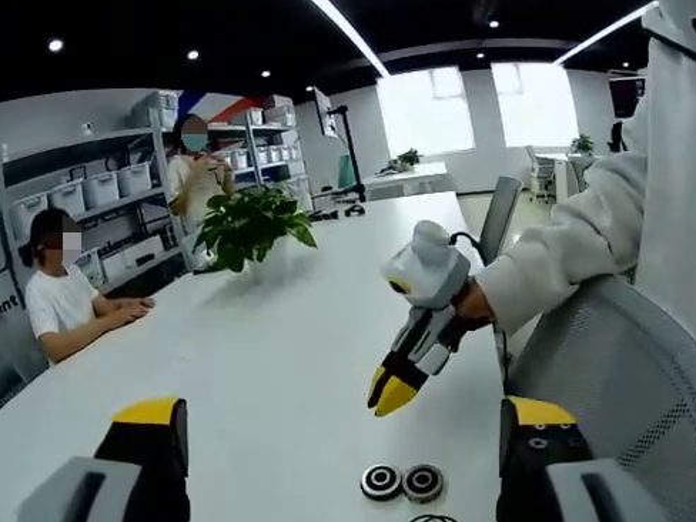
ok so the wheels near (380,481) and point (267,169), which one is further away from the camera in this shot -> point (267,169)
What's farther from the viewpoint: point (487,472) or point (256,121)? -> point (256,121)
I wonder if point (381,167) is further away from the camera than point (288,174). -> Yes.
